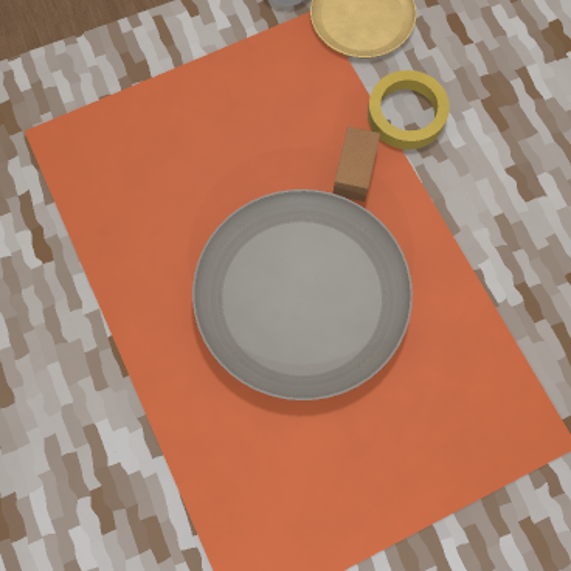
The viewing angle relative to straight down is 17 deg.
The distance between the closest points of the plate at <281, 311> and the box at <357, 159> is 1.2 cm.
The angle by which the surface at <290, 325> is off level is 0 deg.
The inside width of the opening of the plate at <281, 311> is 26.1 cm.
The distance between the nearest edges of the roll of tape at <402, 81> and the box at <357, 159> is 1.3 cm.
